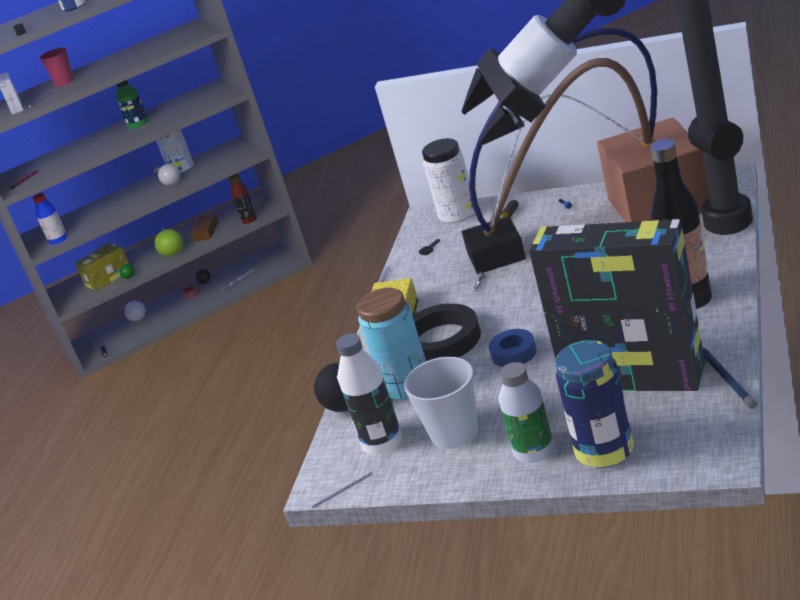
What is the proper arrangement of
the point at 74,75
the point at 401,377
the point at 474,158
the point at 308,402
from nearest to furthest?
the point at 401,377 → the point at 474,158 → the point at 308,402 → the point at 74,75

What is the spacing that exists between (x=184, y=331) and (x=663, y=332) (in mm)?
2154

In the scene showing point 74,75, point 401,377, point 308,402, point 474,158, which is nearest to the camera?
point 401,377

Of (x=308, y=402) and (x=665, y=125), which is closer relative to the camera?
(x=665, y=125)

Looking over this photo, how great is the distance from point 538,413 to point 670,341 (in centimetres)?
18.2

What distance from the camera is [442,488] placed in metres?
1.519

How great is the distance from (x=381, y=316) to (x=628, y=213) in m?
0.465

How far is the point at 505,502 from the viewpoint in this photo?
147.8 cm

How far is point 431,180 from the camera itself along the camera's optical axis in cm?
203.4

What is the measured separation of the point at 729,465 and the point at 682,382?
0.497 feet

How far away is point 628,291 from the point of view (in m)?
1.498

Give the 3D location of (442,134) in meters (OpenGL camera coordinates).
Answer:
(0.070, 0.271, -2.107)

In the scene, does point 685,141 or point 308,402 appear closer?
point 685,141

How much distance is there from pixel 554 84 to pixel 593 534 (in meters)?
0.881

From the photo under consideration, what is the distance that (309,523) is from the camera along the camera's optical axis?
156.6 cm

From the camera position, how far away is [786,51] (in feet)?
13.021

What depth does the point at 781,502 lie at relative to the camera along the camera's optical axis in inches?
92.74

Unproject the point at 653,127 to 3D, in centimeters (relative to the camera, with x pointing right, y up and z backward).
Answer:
(36.9, 25.1, -187.2)

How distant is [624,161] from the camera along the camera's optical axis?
1866 mm

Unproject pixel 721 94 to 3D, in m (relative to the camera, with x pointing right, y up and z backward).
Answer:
(0.433, 0.276, -1.732)

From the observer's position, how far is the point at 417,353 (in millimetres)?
1667

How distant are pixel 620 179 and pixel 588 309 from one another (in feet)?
1.277
